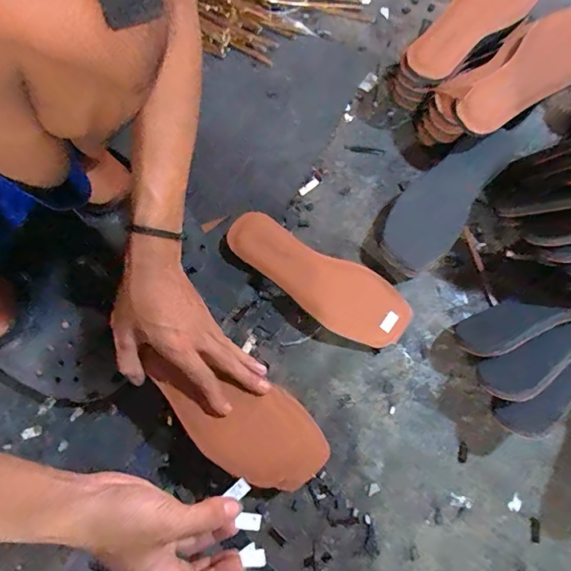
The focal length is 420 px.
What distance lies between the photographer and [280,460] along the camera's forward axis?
432 mm

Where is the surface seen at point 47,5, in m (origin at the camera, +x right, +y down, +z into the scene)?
(-0.099, -0.116, 0.173)

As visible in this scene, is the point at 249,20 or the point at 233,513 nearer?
the point at 233,513

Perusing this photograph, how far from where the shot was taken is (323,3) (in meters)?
0.675

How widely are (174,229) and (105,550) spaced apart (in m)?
0.255

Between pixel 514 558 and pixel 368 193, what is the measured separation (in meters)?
0.455

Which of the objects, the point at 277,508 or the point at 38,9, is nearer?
the point at 38,9

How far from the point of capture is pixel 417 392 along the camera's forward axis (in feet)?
1.624

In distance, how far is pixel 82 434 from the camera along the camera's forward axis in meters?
0.483

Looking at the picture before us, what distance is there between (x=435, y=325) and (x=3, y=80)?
476 millimetres

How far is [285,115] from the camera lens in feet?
1.979

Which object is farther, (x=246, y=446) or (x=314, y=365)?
(x=314, y=365)

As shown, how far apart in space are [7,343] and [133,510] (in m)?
0.266

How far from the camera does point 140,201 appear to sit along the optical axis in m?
0.361

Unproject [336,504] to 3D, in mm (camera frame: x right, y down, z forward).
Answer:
(57, 243, 464)

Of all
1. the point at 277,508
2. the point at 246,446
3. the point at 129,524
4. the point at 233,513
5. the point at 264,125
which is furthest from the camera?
the point at 264,125

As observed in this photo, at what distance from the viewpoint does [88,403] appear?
47.4 centimetres

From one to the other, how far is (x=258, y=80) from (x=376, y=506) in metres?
0.591

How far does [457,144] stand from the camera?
1.824ft

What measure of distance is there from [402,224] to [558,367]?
0.241m

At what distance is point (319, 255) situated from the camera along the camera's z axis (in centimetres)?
52.3

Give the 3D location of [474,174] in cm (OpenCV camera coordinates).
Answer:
(25.0, -14.7, 55.0)

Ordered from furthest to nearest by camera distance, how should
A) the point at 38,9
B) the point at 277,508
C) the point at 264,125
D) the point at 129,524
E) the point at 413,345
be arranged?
the point at 264,125
the point at 413,345
the point at 277,508
the point at 129,524
the point at 38,9
